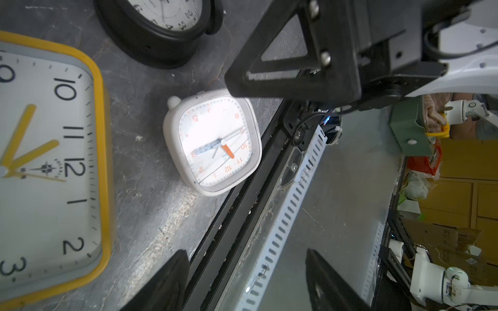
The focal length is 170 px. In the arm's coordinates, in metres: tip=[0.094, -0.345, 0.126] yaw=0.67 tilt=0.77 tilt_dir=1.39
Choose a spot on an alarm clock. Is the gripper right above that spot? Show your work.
Alarm clock: pixel (56, 151)
Where the gripper would land: (184, 207)
Gap right in the picture ≈ -0.091 m
Gap up in the picture ≈ 0.054 m
Picture right, in the arm's axes = (cos(yaw), sin(yaw)) = (cos(0.67), sin(0.67)) = (0.784, 0.621)
Picture up, in the arm's axes = (-sin(yaw), cos(yaw)) = (-0.621, 0.784)
Move = gap right * picture right + gap up * picture up = -0.091 * (0.784, 0.621) + 0.054 * (-0.621, 0.784) = (-0.105, -0.014) m
Target = tip + move = (0.094, -0.345) + (-0.105, -0.014) = (-0.011, -0.359) m
Length of the move = sqrt((-0.105)^2 + (-0.014)^2) = 0.106 m
Lined up (within 0.02 m)? 0.106 >= 0.02, so no
